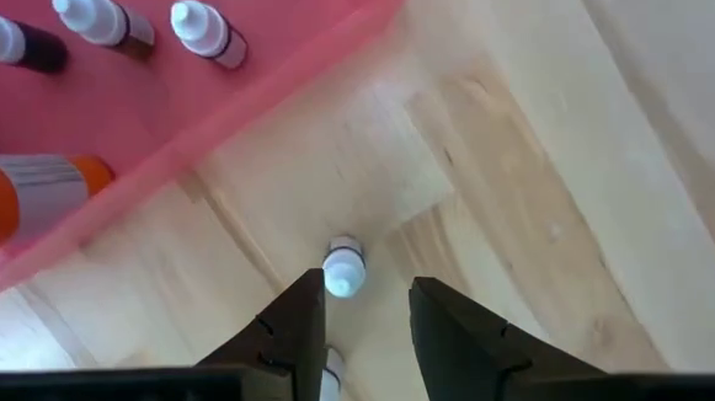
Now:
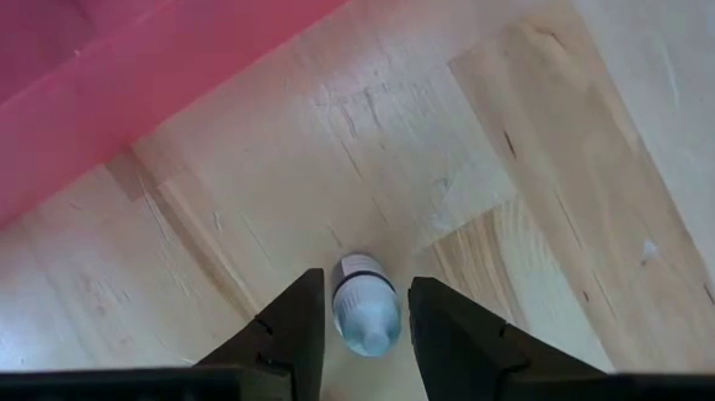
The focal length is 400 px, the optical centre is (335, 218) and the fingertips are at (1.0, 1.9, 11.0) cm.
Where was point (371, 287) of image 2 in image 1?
[348, 256]
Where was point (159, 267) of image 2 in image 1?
[210, 246]
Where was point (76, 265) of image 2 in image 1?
[157, 246]
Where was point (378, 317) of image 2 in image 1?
[349, 271]
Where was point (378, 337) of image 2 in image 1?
[348, 283]
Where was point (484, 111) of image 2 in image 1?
[429, 135]
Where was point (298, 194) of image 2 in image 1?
[301, 195]
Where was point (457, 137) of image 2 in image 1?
[411, 154]
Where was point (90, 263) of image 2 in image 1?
[166, 245]
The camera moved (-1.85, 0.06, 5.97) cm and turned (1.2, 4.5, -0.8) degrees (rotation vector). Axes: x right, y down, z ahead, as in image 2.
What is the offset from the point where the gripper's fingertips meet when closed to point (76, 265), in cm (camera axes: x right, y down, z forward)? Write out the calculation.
Same point in image 1: (157, 246)
Lens distortion: small
Corrected for the turn = (157, 246) rotated by (-1.2, -4.5, 0.8) degrees = (117, 253)
Parallax in x = 117 - 76 = 41 px
Pixels from centre = 117 - 335 = -218 px
Depth = (focal length * move right - pixels from centre * move ahead) / parallax = (400 * (-1.85) - (-218) * 5.97) / 41 = (-740 - (-1301.46)) / 41 = 561.46 / 41 = 13.7 cm
Right of the camera = (x - centre x) * depth / focal length = (76 - 335) * 13.7 / 400 = -8.9 cm
Down from the camera = (y - centre y) * depth / focal length = (265 - 218) * 13.7 / 400 = 1.6 cm
From the fingertips = (right, down, depth) - fingertips = (-8.9, 1.6, 13.7) - (1.0, 1.9, 11.0) = (-9.9, -0.3, 2.7) cm
Between the fingers? no
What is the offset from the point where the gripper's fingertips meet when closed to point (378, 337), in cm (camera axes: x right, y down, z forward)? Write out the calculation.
Same point in image 1: (348, 283)
Lens distortion: small
Corrected for the turn = (348, 283) rotated by (-1.2, -4.5, 0.8) degrees = (316, 292)
Parallax in x = 316 - 378 = -62 px
Pixels from centre = 316 - 335 = -19 px
Depth = (focal length * move right - pixels from centre * move ahead) / parallax = (400 * (-1.85) - (-19) * 5.97) / (-62) = (-740 - (-113.43)) / (-62) = -626.57 / (-62) = 10.1 cm
Right of the camera = (x - centre x) * depth / focal length = (378 - 335) * 10.1 / 400 = 1.1 cm
Down from the camera = (y - centre y) * depth / focal length = (337 - 218) * 10.1 / 400 = 3.0 cm
From the fingertips = (right, down, depth) - fingertips = (1.1, 3.0, 10.1) - (1.0, 1.9, 11.0) = (0.1, 1.1, -0.9) cm
Between the fingers? yes
